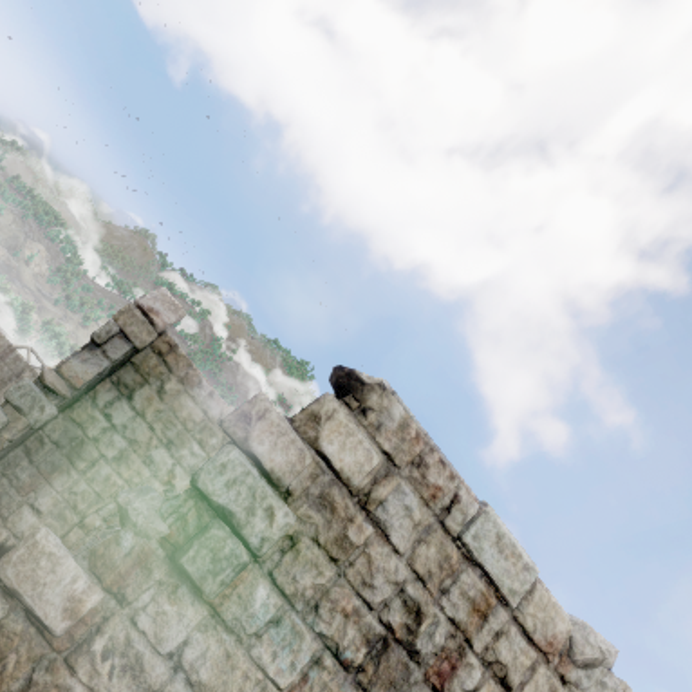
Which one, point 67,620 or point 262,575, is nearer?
point 67,620

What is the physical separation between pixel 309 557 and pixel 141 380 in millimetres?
5840

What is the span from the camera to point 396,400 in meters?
4.54

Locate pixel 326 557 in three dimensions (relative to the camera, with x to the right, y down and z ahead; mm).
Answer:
(-162, 1528, 4133)

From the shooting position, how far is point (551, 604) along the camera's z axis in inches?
193

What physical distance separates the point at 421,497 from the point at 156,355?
5.98 meters

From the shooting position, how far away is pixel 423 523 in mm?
4500

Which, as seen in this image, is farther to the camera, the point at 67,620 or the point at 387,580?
the point at 387,580

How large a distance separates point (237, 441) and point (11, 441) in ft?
13.5

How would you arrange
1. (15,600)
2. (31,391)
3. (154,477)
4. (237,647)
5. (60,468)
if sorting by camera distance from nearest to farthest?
(15,600)
(237,647)
(31,391)
(60,468)
(154,477)

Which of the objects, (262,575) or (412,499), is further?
(412,499)

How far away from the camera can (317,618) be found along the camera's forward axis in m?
4.05

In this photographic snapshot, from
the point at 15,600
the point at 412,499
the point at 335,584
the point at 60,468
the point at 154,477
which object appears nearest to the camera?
the point at 15,600

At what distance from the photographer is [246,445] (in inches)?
155

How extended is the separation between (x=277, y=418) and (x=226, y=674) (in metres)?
1.73

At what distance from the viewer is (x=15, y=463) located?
8.04 metres

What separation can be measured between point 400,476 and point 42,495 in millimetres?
6309

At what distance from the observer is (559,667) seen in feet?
15.9

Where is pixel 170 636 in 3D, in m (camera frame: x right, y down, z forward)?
(-1.15, 1.91, 3.62)

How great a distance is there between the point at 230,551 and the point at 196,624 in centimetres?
52

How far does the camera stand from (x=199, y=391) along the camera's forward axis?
936 cm

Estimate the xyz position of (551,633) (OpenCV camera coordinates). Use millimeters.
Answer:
(1618, 2324, 4859)

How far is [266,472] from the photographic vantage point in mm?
3999
